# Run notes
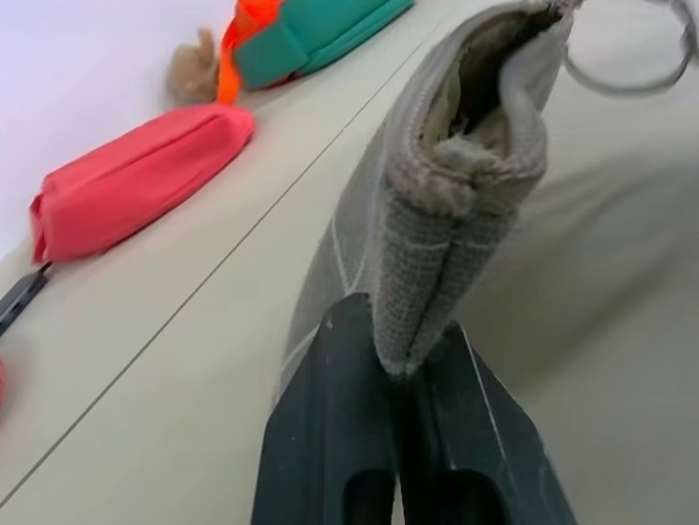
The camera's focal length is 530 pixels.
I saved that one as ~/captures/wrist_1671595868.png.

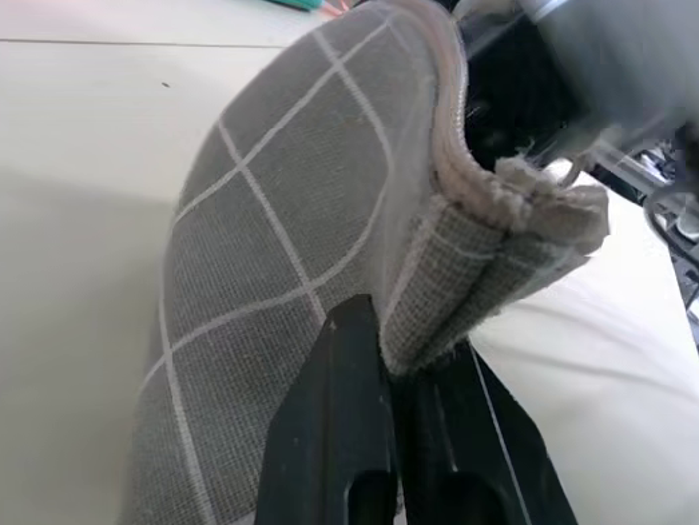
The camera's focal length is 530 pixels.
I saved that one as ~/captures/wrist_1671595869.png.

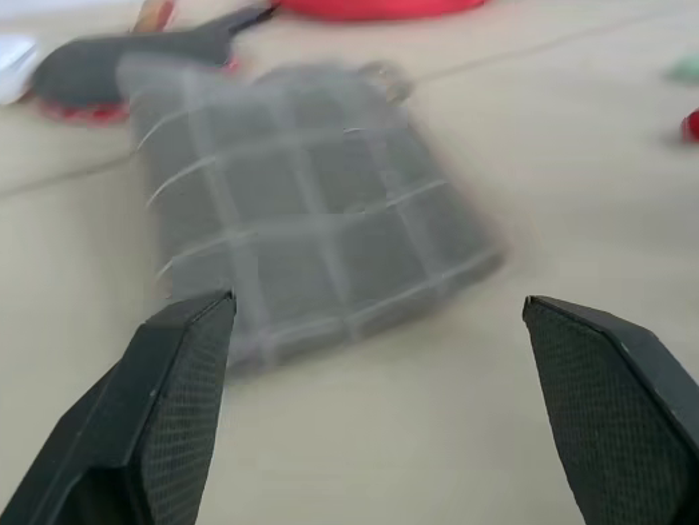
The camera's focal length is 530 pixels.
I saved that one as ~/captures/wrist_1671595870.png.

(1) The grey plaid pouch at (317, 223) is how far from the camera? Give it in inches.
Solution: Around 8.4 in.
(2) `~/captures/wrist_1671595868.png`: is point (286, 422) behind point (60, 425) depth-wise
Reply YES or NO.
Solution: NO.
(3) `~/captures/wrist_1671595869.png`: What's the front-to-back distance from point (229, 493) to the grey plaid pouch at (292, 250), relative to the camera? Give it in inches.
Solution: Around 1.2 in.
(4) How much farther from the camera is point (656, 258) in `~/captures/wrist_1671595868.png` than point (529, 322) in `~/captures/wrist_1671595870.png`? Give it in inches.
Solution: 2.4 in.
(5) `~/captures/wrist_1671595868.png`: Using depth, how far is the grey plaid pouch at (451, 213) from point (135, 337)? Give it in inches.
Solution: Around 10.5 in.
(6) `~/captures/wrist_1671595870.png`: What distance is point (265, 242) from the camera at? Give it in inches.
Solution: Around 8.0 in.
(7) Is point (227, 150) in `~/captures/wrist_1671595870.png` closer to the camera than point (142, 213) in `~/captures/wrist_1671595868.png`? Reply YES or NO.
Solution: YES.
